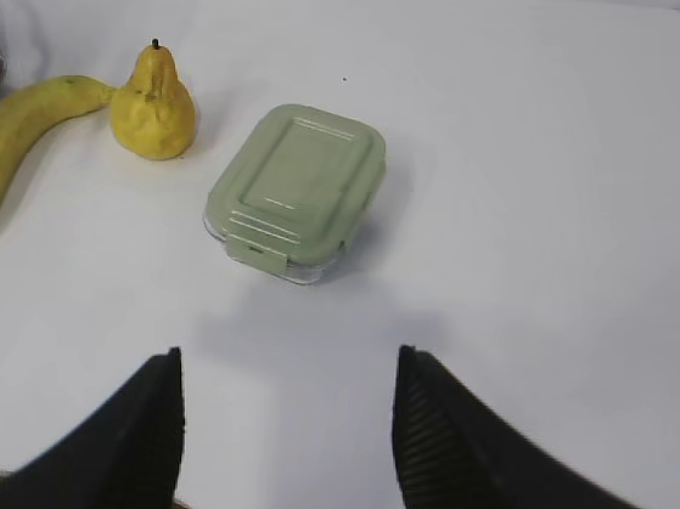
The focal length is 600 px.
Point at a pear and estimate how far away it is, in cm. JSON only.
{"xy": [151, 109], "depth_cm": 47.5}
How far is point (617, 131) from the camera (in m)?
0.540
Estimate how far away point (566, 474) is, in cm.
7.7
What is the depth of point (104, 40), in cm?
61.8
